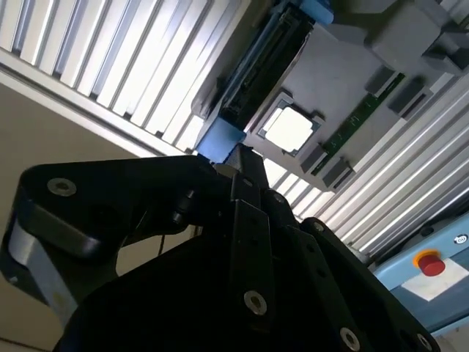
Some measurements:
Which vertical rule-of-thirds line is the red button at pixel <432, 265> farther from: left or right? Answer: left
Relative to the red button at pixel <432, 265>, is steering to the left a move away from or toward it? Answer: away from
After a quarter turn clockwise of the image, which of the red button at pixel <432, 265> or the thin green memory strip at pixel <370, 103> lies closer to the right edge? Answer: the thin green memory strip
